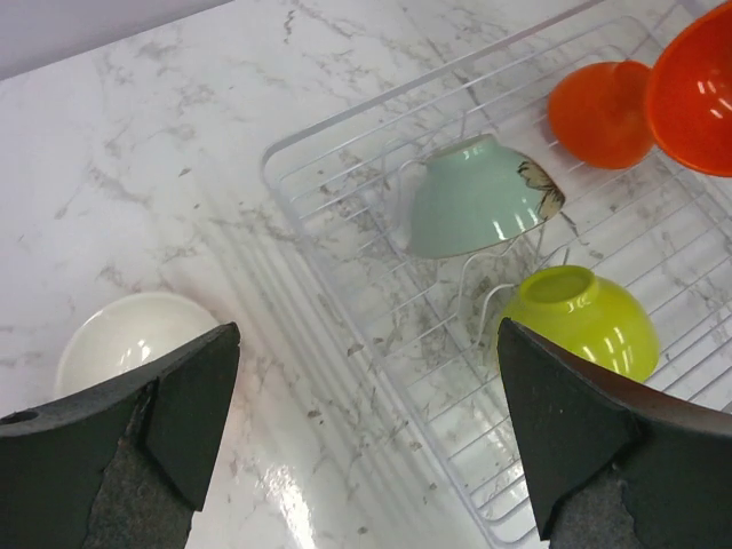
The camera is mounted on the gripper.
In image terms, the vertical direction the pale green bowl located at (484,193) must move to reach the white bowl located at (138,328) is down.
Since the yellow-green bowl located at (570,305) won't move, the orange bowl located at (690,85) must go to the left in the image to meet it.
Sliding the yellow-green bowl located at (570,305) over to the orange bowl located at (690,85) would move it in the image in this vertical direction: up.
Direction to move the gripper sideways, toward the white bowl located at (138,328): left.
Measured against the orange bowl located at (690,85), the pale green bowl located at (484,193) falls to the left in the image.
